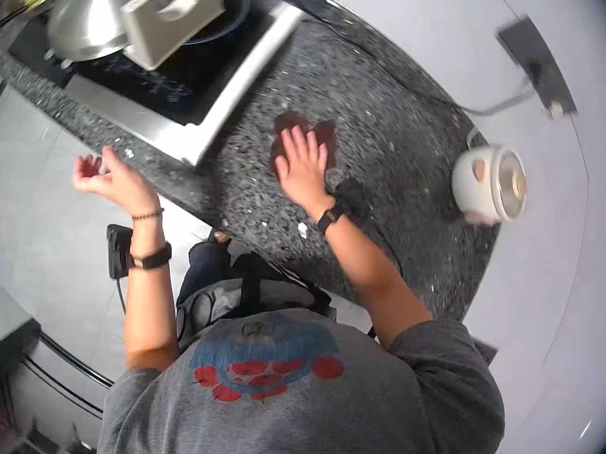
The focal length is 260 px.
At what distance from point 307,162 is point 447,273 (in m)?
0.543

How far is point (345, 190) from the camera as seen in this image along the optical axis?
458mm

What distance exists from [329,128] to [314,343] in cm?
44.8

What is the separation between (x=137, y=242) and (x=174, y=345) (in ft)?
0.481

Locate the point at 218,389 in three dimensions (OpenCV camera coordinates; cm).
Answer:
(-6.6, 13.5, 17.5)

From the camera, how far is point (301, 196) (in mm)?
479

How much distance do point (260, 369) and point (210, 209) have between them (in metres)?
0.358

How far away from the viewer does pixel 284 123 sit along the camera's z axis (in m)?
0.512

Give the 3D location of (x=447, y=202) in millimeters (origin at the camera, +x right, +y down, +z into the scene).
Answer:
(422, -65, 675)

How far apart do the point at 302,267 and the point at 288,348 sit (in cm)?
32.4

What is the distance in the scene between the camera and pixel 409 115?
24.08 inches

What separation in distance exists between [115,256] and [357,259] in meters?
0.369

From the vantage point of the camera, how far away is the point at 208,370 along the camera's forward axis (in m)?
0.198

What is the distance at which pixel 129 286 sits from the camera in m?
0.280

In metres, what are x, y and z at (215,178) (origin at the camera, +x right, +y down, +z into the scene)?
(-0.169, -0.094, 0.483)

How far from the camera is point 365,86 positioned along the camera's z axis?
0.567 meters

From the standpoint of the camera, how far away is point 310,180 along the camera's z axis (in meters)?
0.486

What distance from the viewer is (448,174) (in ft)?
2.190
